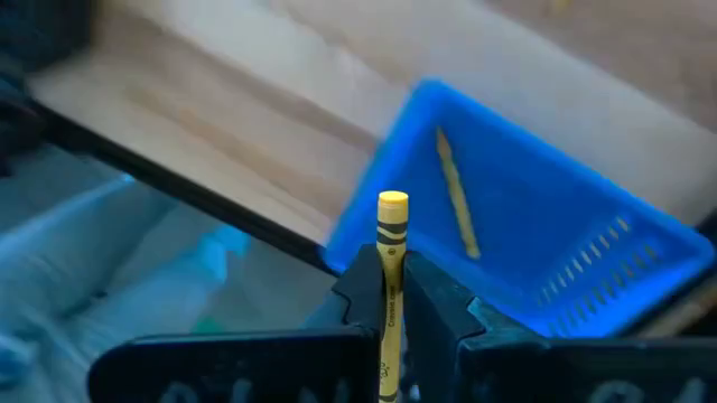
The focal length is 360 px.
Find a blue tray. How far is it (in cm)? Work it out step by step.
Pixel: (583, 234)
Edge pixels: (370, 165), (634, 320)
Size in pixels = √((634 − 370)² + (320 − 165)²) = 306 px
Real size ≈ 16.9 cm
Depth = focal length × real size / size in pixels = 360 × 16.9 / 306 = 19.9 cm
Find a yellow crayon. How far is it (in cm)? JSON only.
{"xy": [391, 242], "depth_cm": 9.7}
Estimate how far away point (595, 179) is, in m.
0.20
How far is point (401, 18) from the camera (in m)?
0.19
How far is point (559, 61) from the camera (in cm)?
18.7
